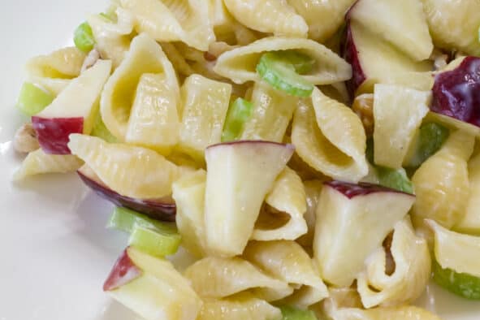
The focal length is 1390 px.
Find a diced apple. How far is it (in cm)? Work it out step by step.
Pixel: (239, 190)
Edge pixels: (214, 252), (257, 141)
Span in the image = sqrt((257 - 214)^2 + (252 - 141)^2) = 119 px
Physical span ≈ 2.8 cm
Distance = focal length * physical span / span in the image = 1390 * 2.8 / 119 = 32.7 cm
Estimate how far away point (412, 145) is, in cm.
34.7
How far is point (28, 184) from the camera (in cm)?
34.8
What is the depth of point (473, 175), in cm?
34.3
